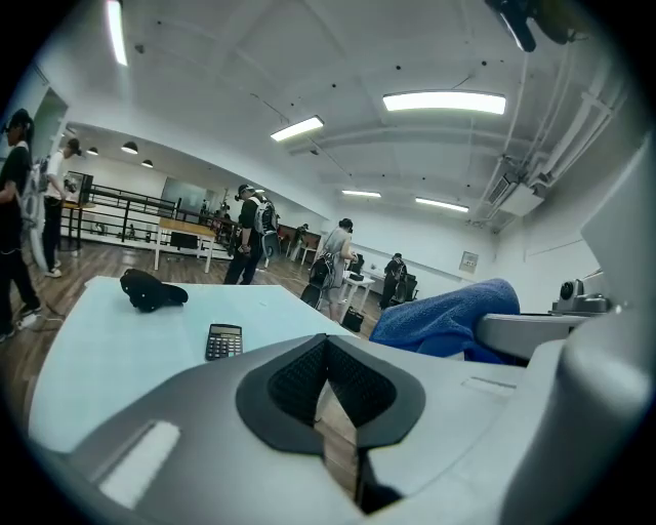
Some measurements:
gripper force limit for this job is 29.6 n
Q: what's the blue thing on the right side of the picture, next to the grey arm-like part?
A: it looks like a blue towel or cloth.
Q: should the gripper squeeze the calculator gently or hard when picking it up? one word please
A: gently
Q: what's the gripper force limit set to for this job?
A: the gripper force limit is 29.6 n.
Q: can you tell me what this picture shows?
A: a fisheye view past a gripper of a white table with a few items on it, in a big room with a wooden floor and several people standing around.
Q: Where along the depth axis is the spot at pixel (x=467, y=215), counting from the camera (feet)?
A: 11.0 ft
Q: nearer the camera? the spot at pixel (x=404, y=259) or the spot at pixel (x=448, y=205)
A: The spot at pixel (x=448, y=205)
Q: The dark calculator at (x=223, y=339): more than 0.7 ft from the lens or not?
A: Yes
